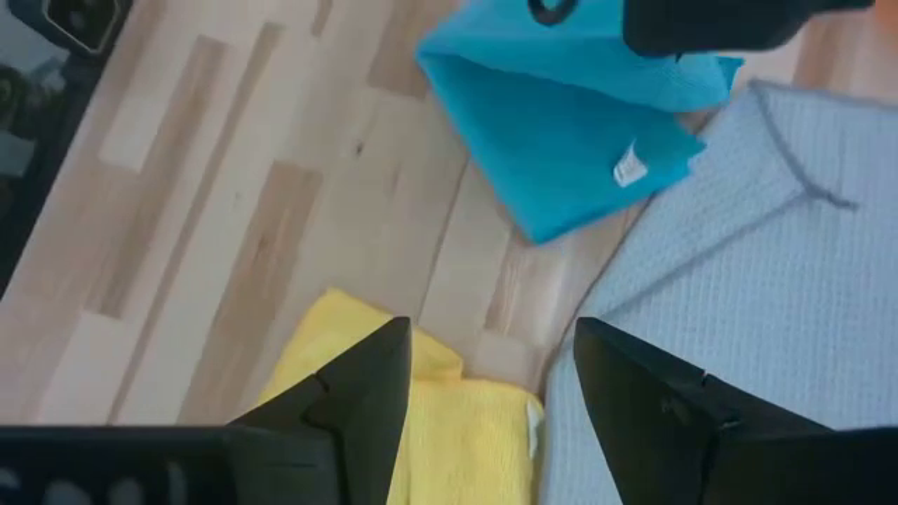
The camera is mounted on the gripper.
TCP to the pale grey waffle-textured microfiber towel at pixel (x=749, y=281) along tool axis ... 20 centimetres.
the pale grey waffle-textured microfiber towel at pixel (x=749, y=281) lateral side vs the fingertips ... Right.
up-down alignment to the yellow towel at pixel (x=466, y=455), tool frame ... Down: 17 centimetres.
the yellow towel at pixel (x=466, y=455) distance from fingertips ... 21 centimetres.
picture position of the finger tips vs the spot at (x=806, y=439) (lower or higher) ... Higher.
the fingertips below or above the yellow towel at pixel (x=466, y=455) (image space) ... Above.
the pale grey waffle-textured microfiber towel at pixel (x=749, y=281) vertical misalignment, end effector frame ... Down: 7 centimetres.
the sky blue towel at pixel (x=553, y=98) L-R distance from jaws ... Right: 6 centimetres.
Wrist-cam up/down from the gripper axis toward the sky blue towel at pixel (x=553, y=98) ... Up.
